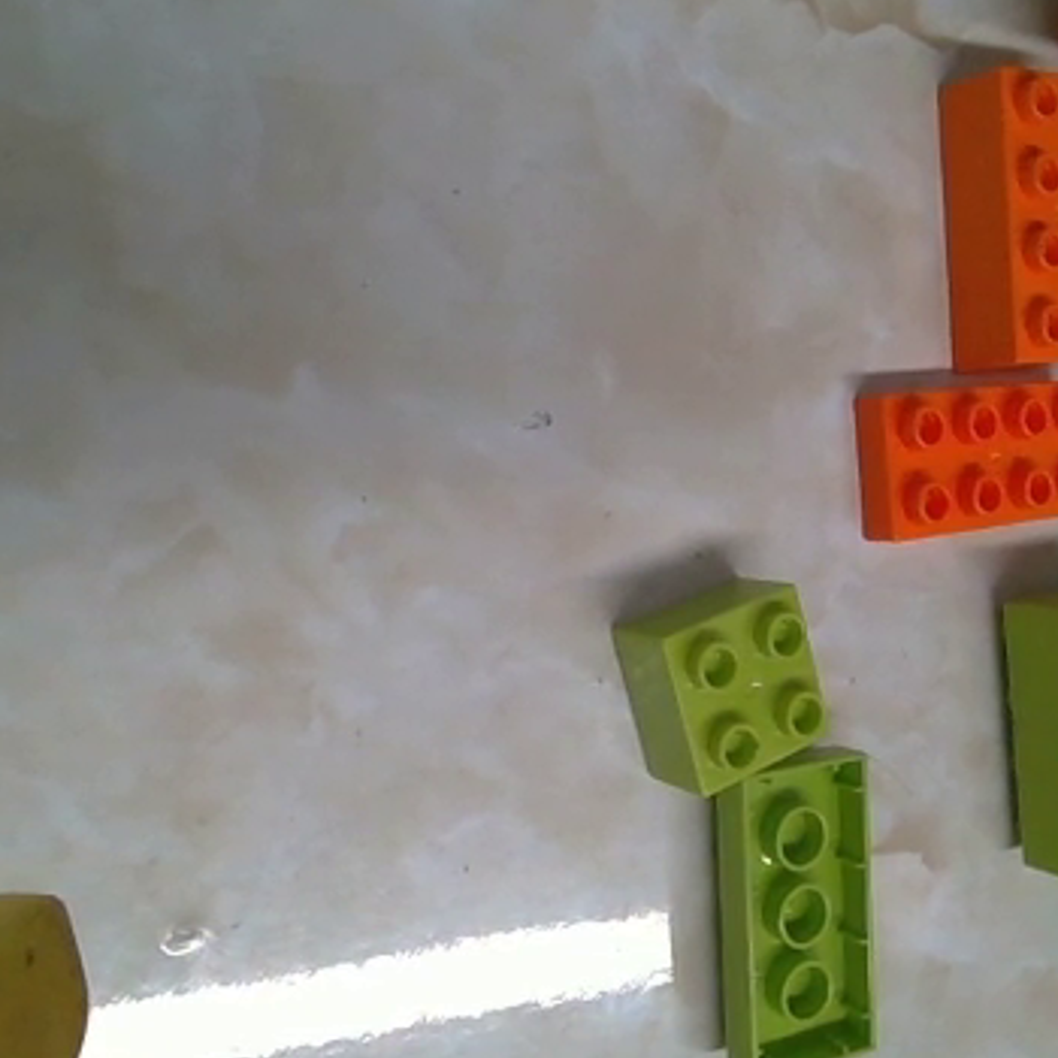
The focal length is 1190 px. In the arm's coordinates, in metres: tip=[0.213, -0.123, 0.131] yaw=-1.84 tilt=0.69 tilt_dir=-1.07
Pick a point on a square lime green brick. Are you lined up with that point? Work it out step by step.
Square lime green brick: pixel (723, 687)
Spot straight below the gripper: (237, 740)
Error right in the picture ≈ 0.081 m
Error up in the picture ≈ 0.007 m
Picture right, in the arm's axes = (cos(yaw), sin(yaw)) = (cos(-1.84), sin(-1.84)) = (-0.266, -0.964)
Picture up, in the arm's axes = (-sin(yaw), cos(yaw)) = (0.964, -0.266)
Move = error right · picture right + error up · picture up = 0.081 · (-0.266, -0.964) + 0.007 · (0.964, -0.266) = (-0.015, -0.080) m
New position = tip + move = (0.213, -0.123) + (-0.015, -0.080) = (0.198, -0.203) m
Length of the move = √((-0.015)² + (-0.080)²) = 0.081 m
Lined up (within 0.02 m)? 0.081 ≥ 0.02, so no
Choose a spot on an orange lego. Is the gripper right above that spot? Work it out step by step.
Orange lego: pixel (986, 457)
Spot straight below the gripper: (237, 740)
Error right in the picture ≈ 0.160 m
Error up in the picture ≈ 0.051 m
Picture right, in the arm's axes = (cos(yaw), sin(yaw)) = (cos(-1.84), sin(-1.84)) = (-0.266, -0.964)
Picture up, in the arm's axes = (-sin(yaw), cos(yaw)) = (0.964, -0.266)
Move = error right · picture right + error up · picture up = 0.160 · (-0.266, -0.964) + 0.051 · (0.964, -0.266) = (0.007, -0.168) m
New position = tip + move = (0.213, -0.123) + (0.007, -0.168) = (0.220, -0.291) m
Length of the move = √(0.007² + (-0.168)²) = 0.168 m
Lined up (within 0.02 m)? 0.168 ≥ 0.02, so no
